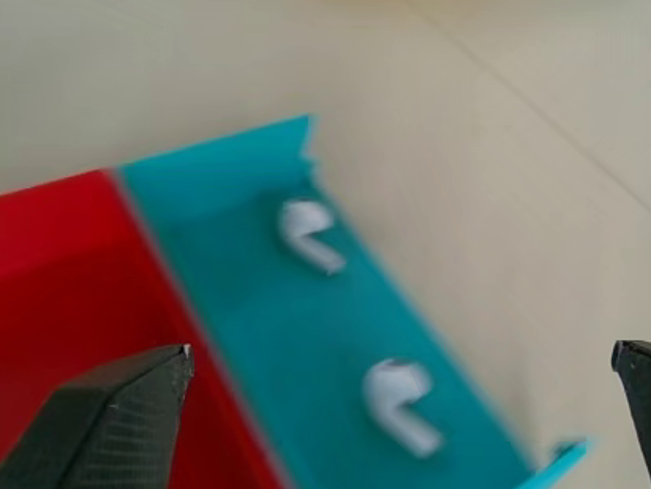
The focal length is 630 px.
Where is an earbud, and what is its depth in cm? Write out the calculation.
Location: (395, 385)
Opposite edges: (393, 360), (409, 452)
Apparent span = sqrt((409 - 393)**2 + (452 - 360)**2) = 93 px
Physical span ~ 3.2 cm
Distance from the camera = focal length * physical span / apparent span = 630 * 3.2 / 93 = 21.7 cm
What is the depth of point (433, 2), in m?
0.385
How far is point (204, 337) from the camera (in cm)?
20.1
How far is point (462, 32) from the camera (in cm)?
37.3
